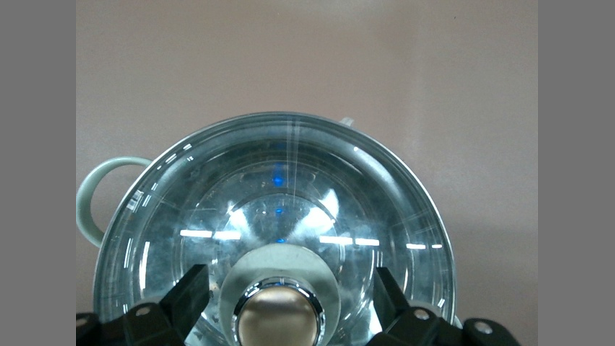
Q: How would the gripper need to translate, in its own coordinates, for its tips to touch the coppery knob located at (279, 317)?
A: left: 4 millimetres, then down: 2 millimetres, then back: 33 millimetres
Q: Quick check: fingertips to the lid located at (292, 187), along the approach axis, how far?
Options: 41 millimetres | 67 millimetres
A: 41 millimetres
